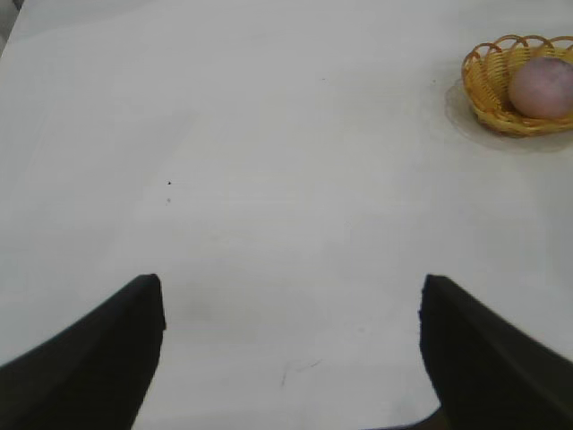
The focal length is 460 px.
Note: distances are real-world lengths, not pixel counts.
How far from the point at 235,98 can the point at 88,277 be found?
238 millimetres

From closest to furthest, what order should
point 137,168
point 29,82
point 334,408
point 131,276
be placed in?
point 334,408 → point 131,276 → point 137,168 → point 29,82

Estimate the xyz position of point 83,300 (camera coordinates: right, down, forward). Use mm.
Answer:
(-171, 80, 380)

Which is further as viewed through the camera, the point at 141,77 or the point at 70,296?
the point at 141,77

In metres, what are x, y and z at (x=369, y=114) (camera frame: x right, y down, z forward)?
(0.081, -0.094, 0.488)

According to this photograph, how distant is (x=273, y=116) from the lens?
0.491 meters

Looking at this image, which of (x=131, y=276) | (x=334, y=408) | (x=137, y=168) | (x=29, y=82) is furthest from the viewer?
(x=29, y=82)

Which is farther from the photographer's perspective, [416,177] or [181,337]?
[416,177]

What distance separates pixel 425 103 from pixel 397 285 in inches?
8.56

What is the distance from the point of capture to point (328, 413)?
0.328 m

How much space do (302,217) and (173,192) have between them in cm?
12.6

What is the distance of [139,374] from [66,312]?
31.3 cm

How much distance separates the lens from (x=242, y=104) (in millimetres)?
503

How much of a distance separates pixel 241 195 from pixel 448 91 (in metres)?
0.256

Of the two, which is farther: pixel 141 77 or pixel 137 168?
pixel 141 77

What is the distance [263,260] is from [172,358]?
0.105 metres

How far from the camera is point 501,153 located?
1.484 feet

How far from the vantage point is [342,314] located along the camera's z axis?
1.198 feet

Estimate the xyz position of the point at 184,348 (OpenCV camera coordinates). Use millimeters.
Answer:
(-82, 111, 356)

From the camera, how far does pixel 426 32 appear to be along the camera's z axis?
22.21 inches

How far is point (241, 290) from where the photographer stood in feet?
1.246

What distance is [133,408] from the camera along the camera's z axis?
0.335 ft

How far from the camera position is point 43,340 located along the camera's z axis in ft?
1.187
